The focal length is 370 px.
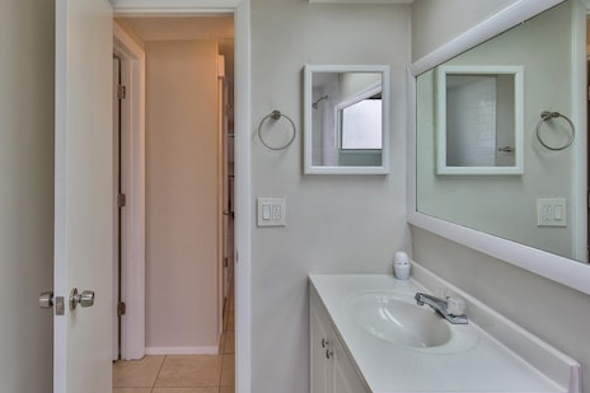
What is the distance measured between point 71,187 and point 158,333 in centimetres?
183

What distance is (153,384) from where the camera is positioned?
7.72 ft

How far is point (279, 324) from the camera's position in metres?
1.72

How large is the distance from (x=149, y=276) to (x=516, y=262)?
237cm

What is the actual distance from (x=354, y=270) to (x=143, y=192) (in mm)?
1617

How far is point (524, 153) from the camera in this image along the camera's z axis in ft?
3.28

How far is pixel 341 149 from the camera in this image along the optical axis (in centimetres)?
167

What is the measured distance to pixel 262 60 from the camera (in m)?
1.65

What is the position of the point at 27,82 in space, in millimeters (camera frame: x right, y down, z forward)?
(-911, -392, 1255)

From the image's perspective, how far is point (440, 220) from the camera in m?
1.43

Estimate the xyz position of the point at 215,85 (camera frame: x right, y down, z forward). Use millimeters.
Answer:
(-564, -792, 2591)

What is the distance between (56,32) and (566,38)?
1417 millimetres

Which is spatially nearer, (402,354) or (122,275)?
(402,354)

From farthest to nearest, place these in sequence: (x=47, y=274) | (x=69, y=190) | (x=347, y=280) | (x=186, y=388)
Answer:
(x=186, y=388)
(x=347, y=280)
(x=47, y=274)
(x=69, y=190)

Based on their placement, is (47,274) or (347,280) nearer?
(47,274)

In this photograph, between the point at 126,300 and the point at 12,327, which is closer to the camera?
the point at 12,327

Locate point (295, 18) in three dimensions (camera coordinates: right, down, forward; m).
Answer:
(0.00, -0.82, 1.64)

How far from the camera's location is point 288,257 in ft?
5.59

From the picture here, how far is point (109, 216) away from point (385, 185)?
123cm

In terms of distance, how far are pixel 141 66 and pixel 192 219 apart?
3.62ft

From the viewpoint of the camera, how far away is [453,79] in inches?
53.2

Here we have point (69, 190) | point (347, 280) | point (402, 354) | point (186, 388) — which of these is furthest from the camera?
point (186, 388)

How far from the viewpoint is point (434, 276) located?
1.49m
